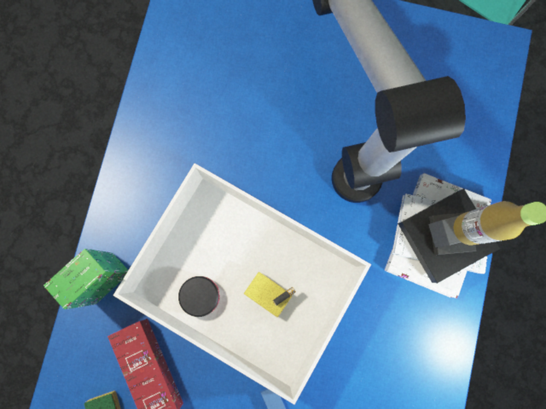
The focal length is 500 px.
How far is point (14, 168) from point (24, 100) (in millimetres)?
292

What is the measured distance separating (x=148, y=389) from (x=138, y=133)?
54.9cm

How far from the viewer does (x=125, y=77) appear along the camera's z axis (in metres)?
2.108

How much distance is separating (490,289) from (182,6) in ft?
5.166

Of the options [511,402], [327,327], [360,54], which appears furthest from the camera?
[511,402]

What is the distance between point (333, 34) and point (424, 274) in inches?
22.94

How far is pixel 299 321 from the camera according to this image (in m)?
1.076

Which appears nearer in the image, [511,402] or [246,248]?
[246,248]

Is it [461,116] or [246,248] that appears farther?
[246,248]

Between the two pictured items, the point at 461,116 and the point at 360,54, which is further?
the point at 360,54

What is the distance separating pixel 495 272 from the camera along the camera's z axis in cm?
201.7

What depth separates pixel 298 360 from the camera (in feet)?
3.492

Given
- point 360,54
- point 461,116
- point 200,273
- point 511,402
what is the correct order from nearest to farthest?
point 461,116 < point 360,54 < point 200,273 < point 511,402

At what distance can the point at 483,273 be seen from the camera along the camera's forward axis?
3.446ft

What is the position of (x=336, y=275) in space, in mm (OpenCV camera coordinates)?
(137, 154, 1091)

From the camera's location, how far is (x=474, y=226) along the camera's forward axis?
833 millimetres

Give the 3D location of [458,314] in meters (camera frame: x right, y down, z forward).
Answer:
(0.398, 0.237, 1.086)

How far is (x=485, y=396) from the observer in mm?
1948

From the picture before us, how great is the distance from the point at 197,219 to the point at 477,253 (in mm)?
587

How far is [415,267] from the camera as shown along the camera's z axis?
1.070 m

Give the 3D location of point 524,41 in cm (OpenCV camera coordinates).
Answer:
(58.4, -38.0, 117.8)

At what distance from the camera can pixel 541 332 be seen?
1.986 meters

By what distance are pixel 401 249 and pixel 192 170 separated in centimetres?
46.1
